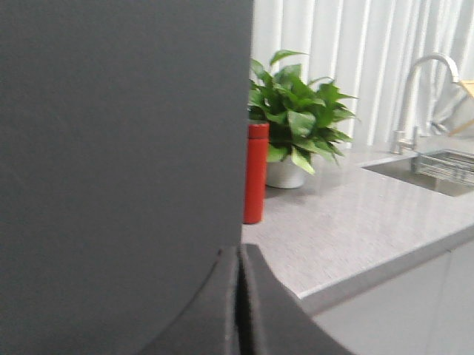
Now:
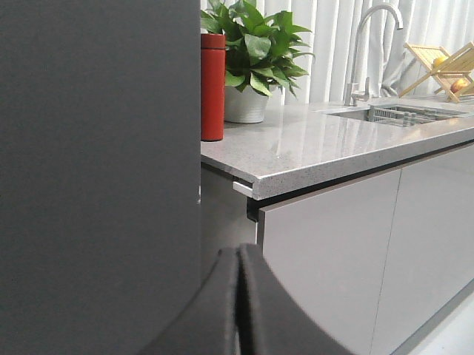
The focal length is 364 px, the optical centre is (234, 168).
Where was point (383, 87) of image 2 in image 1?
[432, 124]
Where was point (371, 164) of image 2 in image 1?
[421, 259]
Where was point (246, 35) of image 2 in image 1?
[289, 113]
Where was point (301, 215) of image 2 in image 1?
[344, 326]
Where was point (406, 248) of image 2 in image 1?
[456, 332]
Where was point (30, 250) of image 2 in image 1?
out of view
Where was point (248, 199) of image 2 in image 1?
hidden
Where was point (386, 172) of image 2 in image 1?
[437, 264]
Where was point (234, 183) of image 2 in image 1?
hidden
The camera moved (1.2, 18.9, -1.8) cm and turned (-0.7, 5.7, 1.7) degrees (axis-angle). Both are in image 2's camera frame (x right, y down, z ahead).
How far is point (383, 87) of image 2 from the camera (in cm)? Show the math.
Match in image 1: (432, 124)
Lens distortion: small
Without the rotation = (432, 124) rotated by (0.7, -5.7, -1.7) degrees = (386, 117)
Disparity in y = 117 - 87 = 30 px
Pixels from centre = 117 - 168 = -51 px
Depth = (focal length * move down - pixels from centre * move ahead) / disparity = (364 * 18.9 - (-51) * (-1.8)) / 30 = (6879.6 - 91.8) / 30 = 6787.8 / 30 = 226.3 cm
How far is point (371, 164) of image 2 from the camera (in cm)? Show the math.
Match in image 1: (421, 259)
Lens distortion: small
Without the rotation = (421, 259) rotated by (0.7, -5.7, -1.7) degrees = (379, 246)
Disparity in y = 246 - 164 = 82 px
Pixels from centre = 246 - 168 = 78 px
Depth = (focal length * move down - pixels from centre * move ahead) / disparity = (364 * 18.9 - 78 * (-1.8)) / 82 = (6879.6 - (-140.4)) / 82 = 7020 / 82 = 85.6 cm
